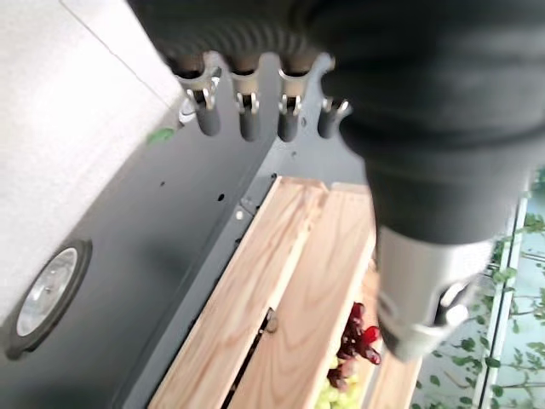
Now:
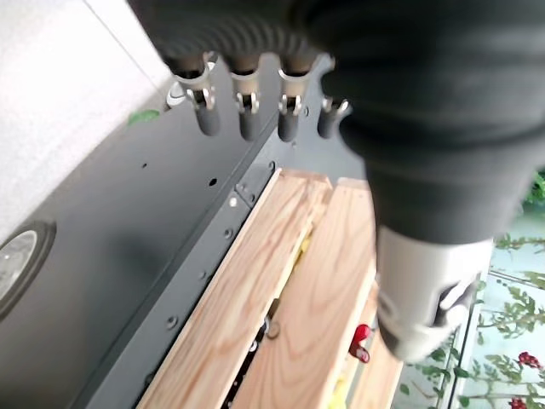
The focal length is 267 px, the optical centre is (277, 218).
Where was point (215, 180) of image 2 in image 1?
[222, 195]
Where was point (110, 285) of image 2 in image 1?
[139, 293]
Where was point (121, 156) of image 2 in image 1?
[142, 175]
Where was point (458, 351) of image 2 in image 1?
[489, 341]
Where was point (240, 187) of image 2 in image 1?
[245, 200]
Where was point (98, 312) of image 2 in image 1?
[131, 316]
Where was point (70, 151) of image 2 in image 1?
[98, 173]
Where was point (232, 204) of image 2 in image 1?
[239, 217]
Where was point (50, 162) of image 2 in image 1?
[82, 185]
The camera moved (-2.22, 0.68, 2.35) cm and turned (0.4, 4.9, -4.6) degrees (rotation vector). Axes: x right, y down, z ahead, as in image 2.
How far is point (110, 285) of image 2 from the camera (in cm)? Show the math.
In image 1: (139, 293)
Lens distortion: small
Without the rotation = (139, 293) rotated by (-0.4, -4.9, 4.6) degrees = (102, 286)
Parallax in x = 102 - 110 = -8 px, too small to triangulate
Estimated depth ≈ 25.4 cm
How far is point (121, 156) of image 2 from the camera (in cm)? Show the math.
In image 1: (142, 175)
Lens distortion: small
Without the rotation = (142, 175) rotated by (-0.4, -4.9, 4.6) degrees = (116, 163)
Parallax in y = 163 - 156 = 7 px, too small to triangulate
Estimated depth ≈ 47.0 cm
